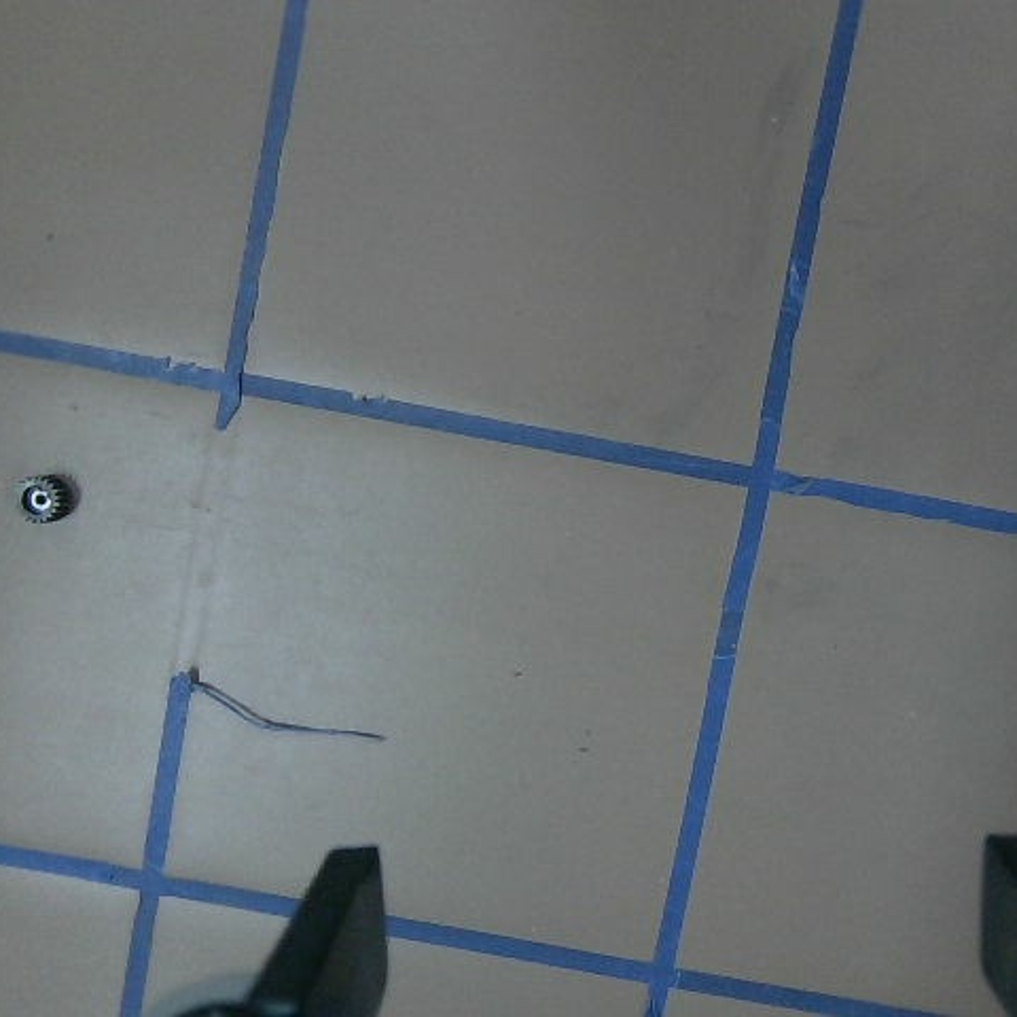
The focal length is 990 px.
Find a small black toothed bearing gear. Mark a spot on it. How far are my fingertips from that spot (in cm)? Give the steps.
Where the fingertips would meet: pixel (676, 863), depth ≈ 16.0 cm
Small black toothed bearing gear: pixel (45, 496), depth ≈ 45.5 cm
Ahead = object depth - fingertip depth = 45.5 - 16.0 = 29.5 cm
Right of the fingertips ≈ -27.0 cm
Down from the fingertips ≈ -6.3 cm
Distance = √(ahead² + right² + down²) = √(29.5² + (-27.0)² + (-6.3)²) = 40.5 cm
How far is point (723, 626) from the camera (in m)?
0.460
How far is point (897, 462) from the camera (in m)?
0.455
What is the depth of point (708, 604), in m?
0.459
